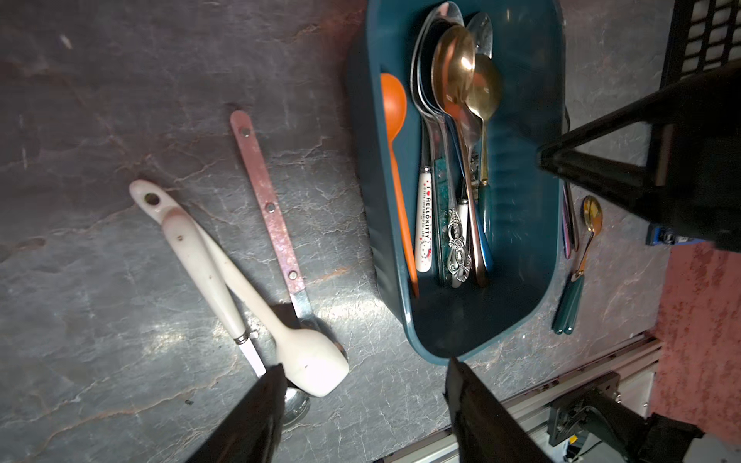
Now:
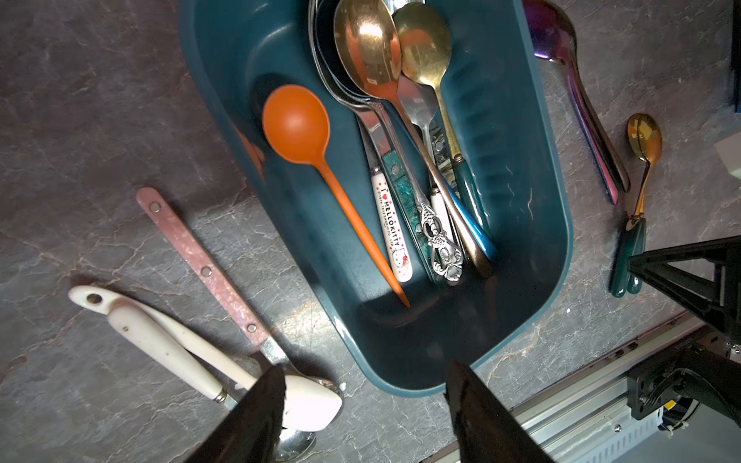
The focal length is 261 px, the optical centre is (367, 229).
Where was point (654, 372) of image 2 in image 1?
[568, 406]
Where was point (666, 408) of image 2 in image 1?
[570, 441]
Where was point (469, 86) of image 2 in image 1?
[502, 131]
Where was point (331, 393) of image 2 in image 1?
[342, 359]
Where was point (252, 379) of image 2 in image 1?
[279, 327]
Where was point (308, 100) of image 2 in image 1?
[400, 92]
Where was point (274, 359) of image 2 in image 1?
[301, 312]
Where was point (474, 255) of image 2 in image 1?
[477, 265]
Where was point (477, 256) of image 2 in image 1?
[479, 266]
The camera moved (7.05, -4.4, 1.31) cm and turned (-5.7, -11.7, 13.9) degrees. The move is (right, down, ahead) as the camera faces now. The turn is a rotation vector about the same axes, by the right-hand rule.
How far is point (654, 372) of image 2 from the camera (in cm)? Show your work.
Match in image 1: (568, 406)
Lens distortion: small, but non-square pixels can throw off triangulation
Depth by eye ≈ 32.9 cm
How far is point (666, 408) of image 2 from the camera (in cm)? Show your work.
Match in image 1: (570, 441)
Lens distortion: small, but non-square pixels can throw off triangulation
Depth by eye ≈ 37.5 cm
